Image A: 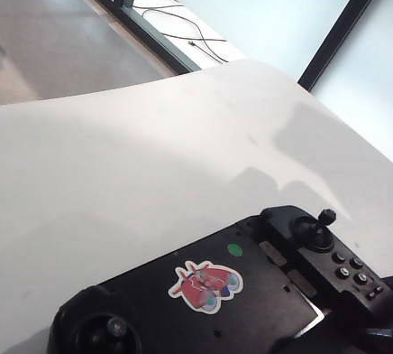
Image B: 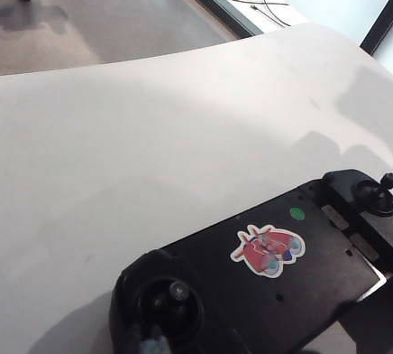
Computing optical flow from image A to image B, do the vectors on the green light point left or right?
Right.
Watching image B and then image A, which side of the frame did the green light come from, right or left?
Right.
